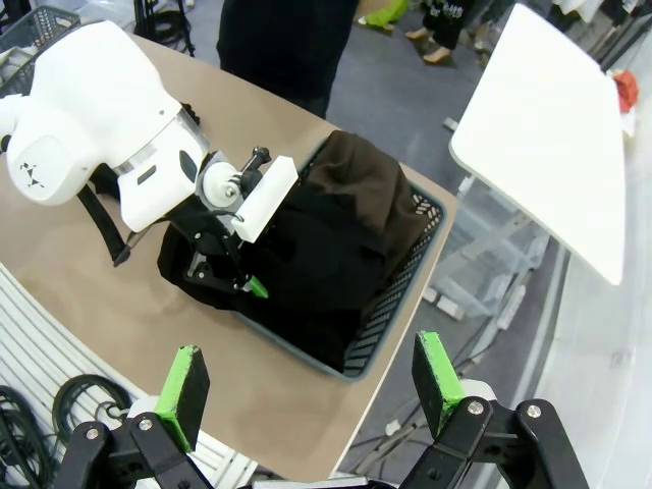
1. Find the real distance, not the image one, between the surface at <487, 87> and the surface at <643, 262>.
110.2 centimeters.
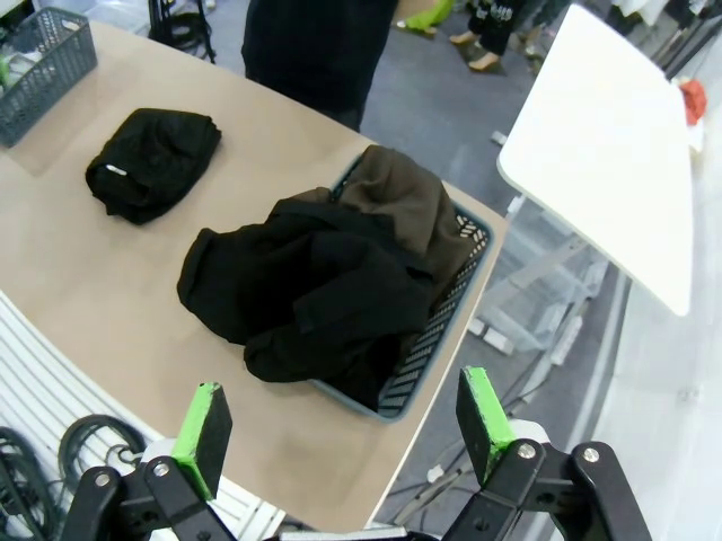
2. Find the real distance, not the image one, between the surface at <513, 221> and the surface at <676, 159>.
81.6 centimeters.
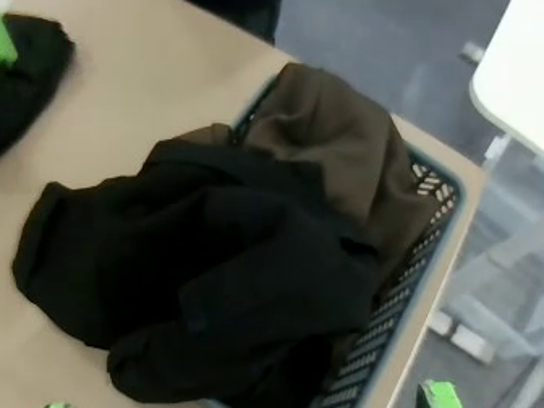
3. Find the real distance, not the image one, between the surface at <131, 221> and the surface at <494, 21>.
216.6 centimeters.
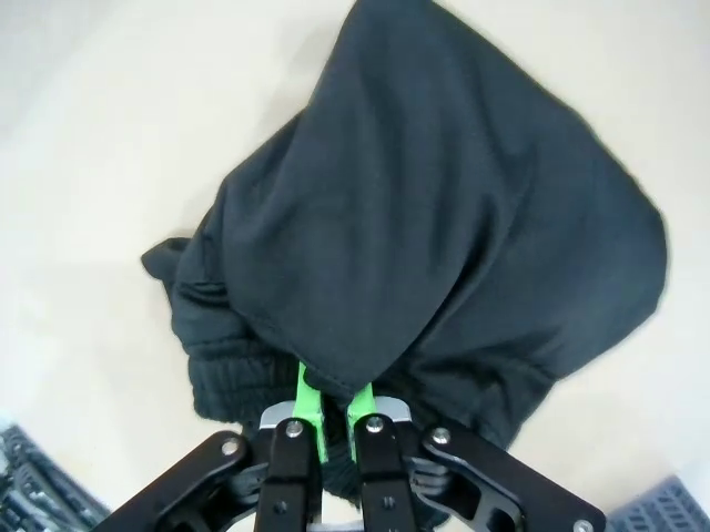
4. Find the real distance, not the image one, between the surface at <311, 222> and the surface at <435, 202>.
4.0 centimeters.
